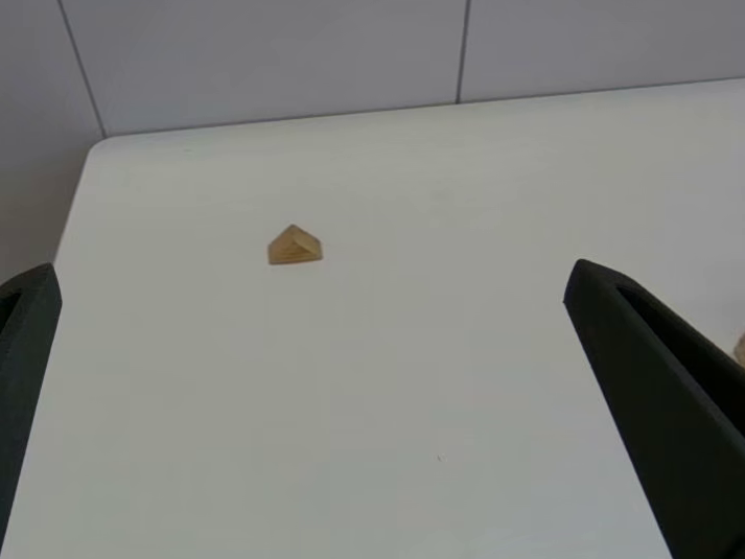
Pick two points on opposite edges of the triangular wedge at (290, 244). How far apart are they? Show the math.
Actual size ≈ 4.7 cm
Endpoints: (267, 246), (319, 242)
Size in pixels = √((319 - 267)² + (246 - 242)²) = 52 px
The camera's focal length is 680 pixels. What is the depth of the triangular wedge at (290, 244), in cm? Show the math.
Distance = focal length × actual size / size in pixels = 680 × 4.7 / 52 = 61.5 cm
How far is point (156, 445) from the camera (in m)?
0.490
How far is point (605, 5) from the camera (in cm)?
65.9
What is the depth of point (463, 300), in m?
0.549
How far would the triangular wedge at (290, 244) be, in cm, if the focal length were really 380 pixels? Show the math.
Distance = focal length × actual size / size in pixels = 380 × 4.7 / 52 = 34.3 cm
